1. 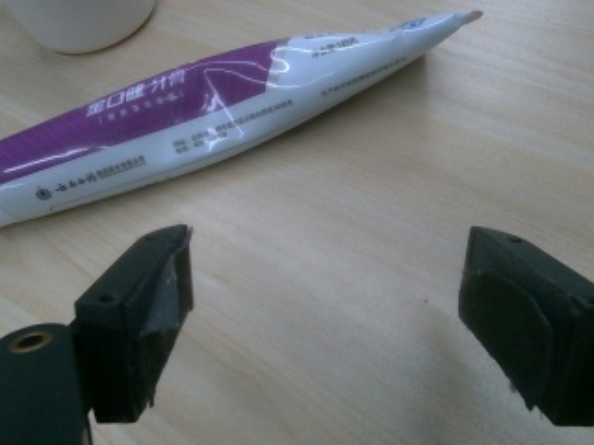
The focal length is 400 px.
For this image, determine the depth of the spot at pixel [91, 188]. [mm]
Approx. 144 mm.

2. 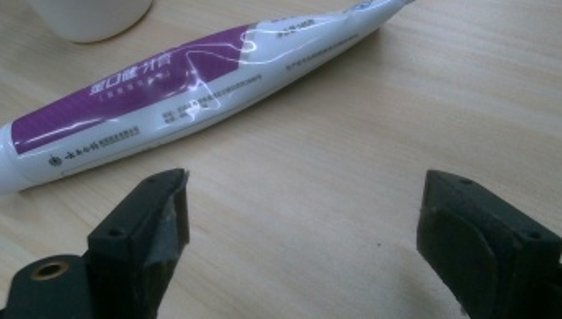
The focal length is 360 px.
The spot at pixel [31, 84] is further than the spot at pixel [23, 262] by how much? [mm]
Approx. 63 mm.

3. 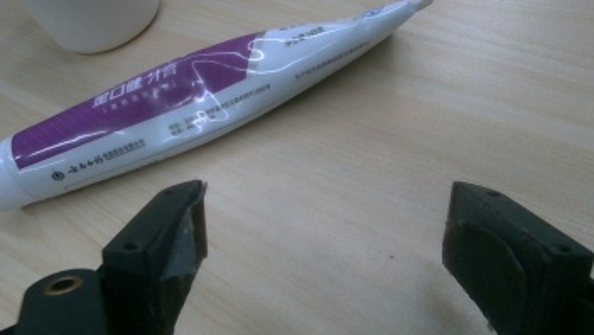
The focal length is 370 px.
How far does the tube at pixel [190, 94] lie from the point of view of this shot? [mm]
Approx. 151 mm.

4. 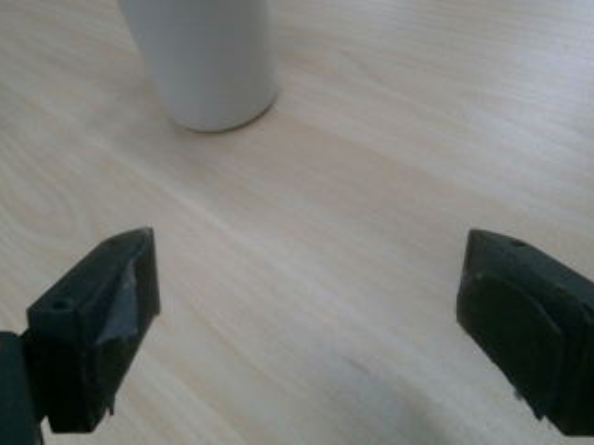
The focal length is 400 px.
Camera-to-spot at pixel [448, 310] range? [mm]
Approx. 152 mm.

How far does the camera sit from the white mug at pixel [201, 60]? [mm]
Approx. 191 mm.

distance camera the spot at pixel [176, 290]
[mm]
Approx. 168 mm.

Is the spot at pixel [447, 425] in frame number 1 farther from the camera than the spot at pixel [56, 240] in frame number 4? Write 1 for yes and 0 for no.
0

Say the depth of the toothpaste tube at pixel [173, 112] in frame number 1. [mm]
Approx. 143 mm.

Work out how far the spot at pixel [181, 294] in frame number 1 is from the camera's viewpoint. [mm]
Approx. 88 mm.

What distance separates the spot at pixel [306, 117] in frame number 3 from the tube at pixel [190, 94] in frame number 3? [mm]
Approx. 50 mm.

